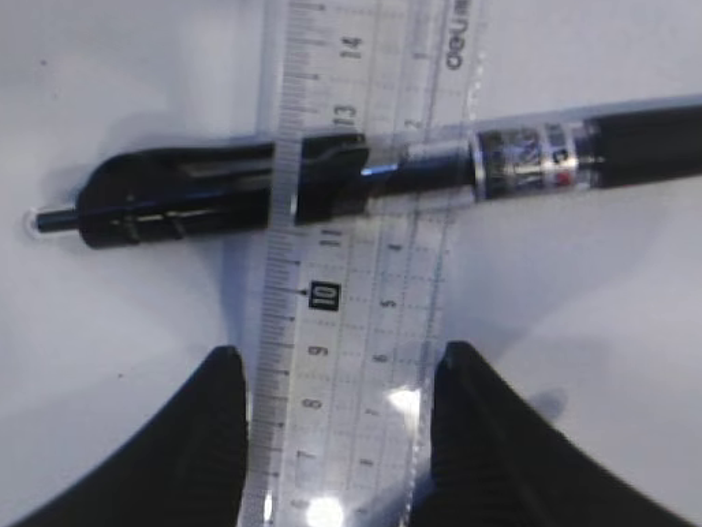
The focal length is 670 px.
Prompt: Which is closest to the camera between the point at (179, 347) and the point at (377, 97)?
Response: The point at (377, 97).

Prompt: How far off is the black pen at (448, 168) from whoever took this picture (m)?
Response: Around 0.106 m.

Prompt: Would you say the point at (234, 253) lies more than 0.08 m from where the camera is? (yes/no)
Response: Yes.

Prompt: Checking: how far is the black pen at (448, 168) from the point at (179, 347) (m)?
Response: Around 0.061 m.

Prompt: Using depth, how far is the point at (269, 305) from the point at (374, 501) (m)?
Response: Around 0.041 m.

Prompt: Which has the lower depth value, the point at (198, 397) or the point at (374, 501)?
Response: The point at (198, 397).

